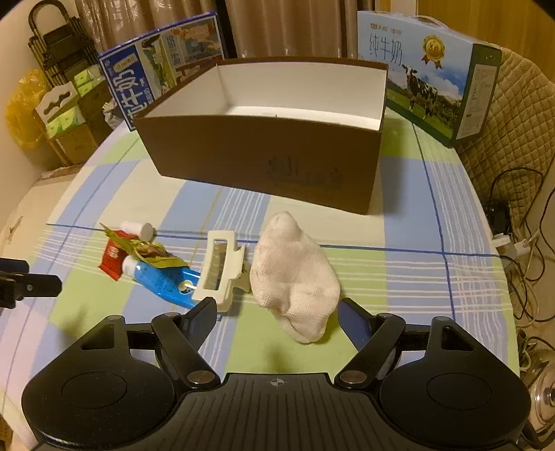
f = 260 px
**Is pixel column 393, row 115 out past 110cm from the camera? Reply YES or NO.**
NO

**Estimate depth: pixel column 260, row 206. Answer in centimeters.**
Its depth is about 33.7cm.

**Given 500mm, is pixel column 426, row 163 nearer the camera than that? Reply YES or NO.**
YES

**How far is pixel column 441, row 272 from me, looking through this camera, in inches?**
I'd say 9.8in.

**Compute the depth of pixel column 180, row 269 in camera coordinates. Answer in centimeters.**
28.2cm or so.

